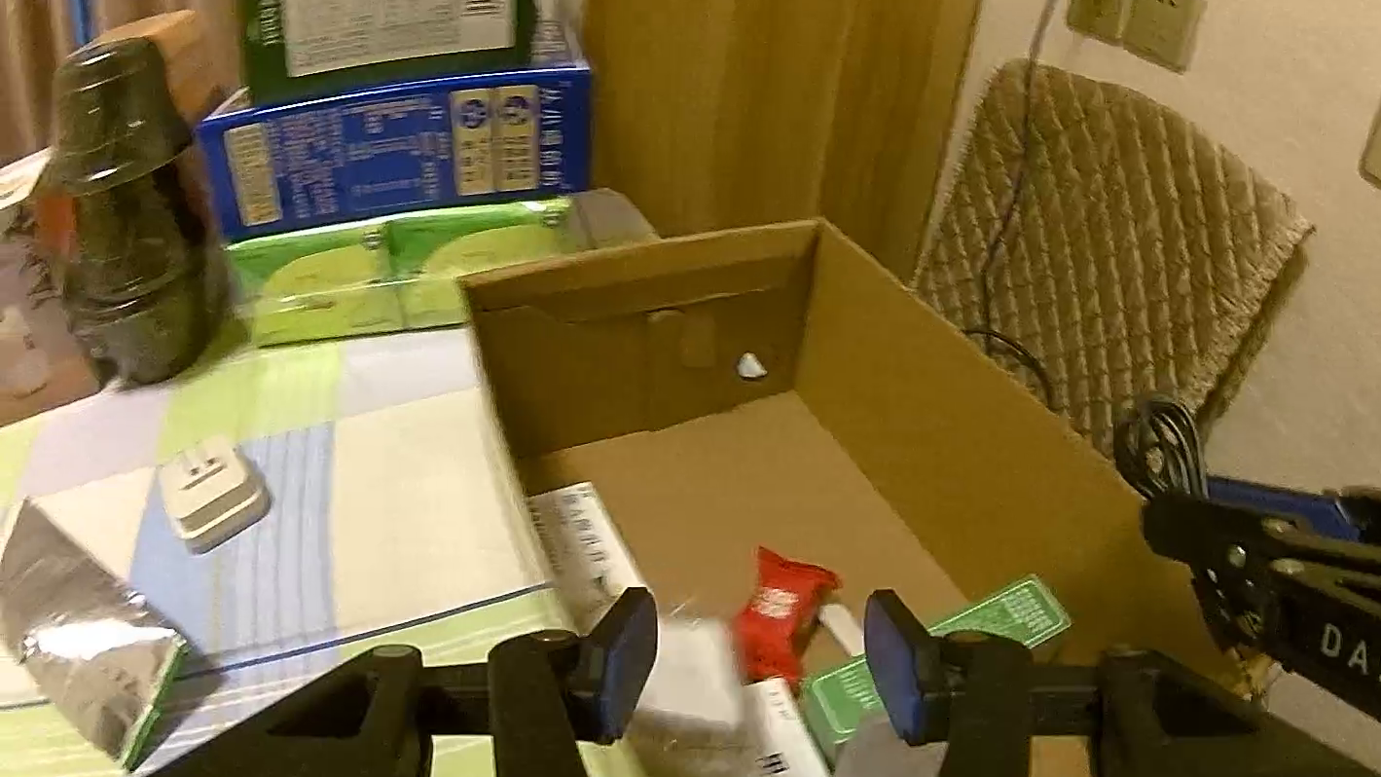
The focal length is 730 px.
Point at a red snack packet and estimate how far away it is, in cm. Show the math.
Pixel: (784, 608)
Edges: (741, 609), (810, 634)
Size in pixels = sqrt((810 - 741)^2 + (634 - 609)^2) = 73 px
Physical size ≈ 3.5 cm
Distance = focal length * physical size / size in pixels = 730 * 3.5 / 73 = 35.0 cm
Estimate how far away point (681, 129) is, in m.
0.706
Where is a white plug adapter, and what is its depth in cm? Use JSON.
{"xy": [210, 496], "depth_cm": 32.1}
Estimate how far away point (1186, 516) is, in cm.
17.2
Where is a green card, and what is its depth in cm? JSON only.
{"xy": [1013, 612], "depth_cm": 28.5}
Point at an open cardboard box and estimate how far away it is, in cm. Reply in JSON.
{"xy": [955, 432], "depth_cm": 35.1}
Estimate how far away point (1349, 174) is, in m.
0.458
